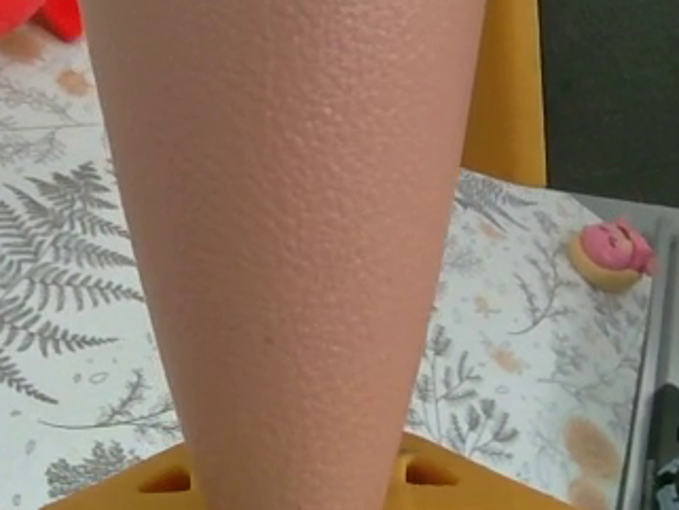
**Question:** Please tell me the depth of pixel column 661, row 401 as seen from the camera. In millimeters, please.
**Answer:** 550 mm or so.

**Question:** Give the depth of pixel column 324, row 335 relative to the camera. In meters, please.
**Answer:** It's roughly 0.056 m from the lens.

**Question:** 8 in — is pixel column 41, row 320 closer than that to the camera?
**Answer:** No

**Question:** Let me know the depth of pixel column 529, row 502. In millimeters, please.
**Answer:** Depth: 78 mm.

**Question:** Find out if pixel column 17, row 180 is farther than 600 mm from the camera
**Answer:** No

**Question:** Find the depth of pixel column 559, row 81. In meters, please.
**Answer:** Depth: 0.122 m.

